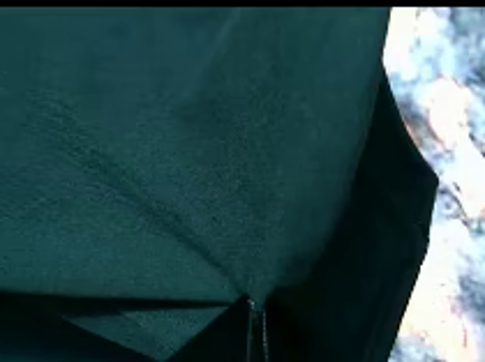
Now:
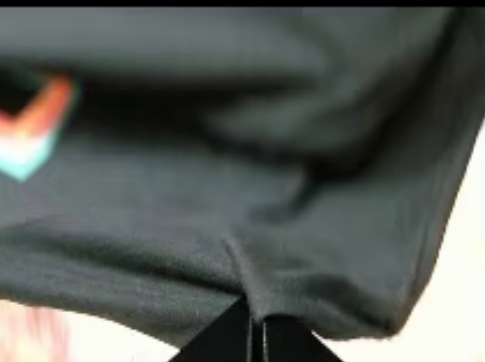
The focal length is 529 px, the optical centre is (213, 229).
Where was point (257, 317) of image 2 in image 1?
on the gripper
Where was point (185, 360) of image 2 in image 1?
on the gripper
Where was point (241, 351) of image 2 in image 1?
on the gripper
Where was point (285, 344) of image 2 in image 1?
on the gripper
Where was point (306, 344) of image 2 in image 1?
on the gripper
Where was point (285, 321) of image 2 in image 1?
on the gripper
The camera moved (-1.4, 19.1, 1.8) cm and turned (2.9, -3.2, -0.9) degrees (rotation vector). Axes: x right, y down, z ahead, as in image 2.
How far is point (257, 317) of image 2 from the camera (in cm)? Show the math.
In image 1: it moves with the camera, so can't triangulate
Depth ~ 14.6 cm
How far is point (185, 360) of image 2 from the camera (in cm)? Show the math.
In image 1: it moves with the camera, so can't triangulate
Depth ~ 11.7 cm
